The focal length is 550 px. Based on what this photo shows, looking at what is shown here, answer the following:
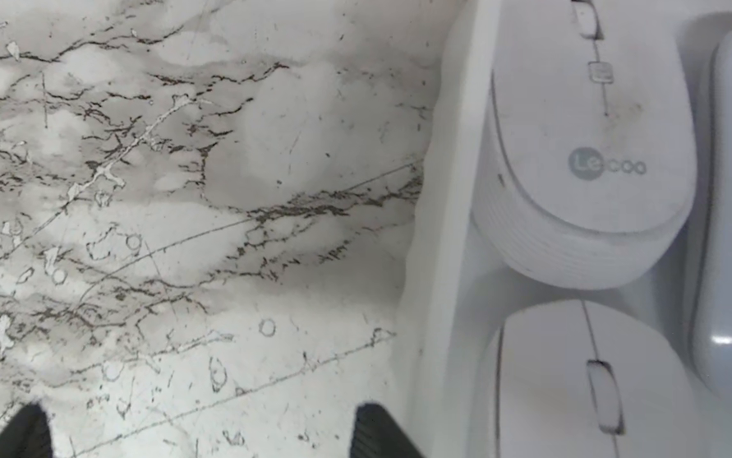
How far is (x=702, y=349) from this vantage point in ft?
0.674

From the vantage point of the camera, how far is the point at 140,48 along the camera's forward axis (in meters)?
0.187

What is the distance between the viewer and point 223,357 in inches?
7.53

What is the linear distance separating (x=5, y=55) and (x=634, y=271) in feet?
0.726

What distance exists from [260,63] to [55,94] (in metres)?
0.078

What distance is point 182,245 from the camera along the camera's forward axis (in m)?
0.189

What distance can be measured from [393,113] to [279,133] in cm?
4.1

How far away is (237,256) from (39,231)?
0.072m

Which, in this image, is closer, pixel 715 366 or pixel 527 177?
pixel 527 177

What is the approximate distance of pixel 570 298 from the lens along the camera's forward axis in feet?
0.697

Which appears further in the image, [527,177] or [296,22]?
[296,22]

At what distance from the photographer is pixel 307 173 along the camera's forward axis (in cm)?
19.9

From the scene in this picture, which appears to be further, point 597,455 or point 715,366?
point 715,366

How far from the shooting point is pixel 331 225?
200 millimetres

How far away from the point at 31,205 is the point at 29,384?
58 millimetres

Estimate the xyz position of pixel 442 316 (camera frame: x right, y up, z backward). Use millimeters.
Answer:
(15, -17, -135)

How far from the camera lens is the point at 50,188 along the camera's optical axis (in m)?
0.180

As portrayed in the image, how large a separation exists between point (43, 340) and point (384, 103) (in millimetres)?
145

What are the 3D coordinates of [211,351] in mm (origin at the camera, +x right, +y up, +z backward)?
(-53, -39, -191)

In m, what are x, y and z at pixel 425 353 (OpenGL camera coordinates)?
(0.011, -0.024, -0.135)

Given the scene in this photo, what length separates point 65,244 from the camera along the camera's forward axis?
0.181 meters
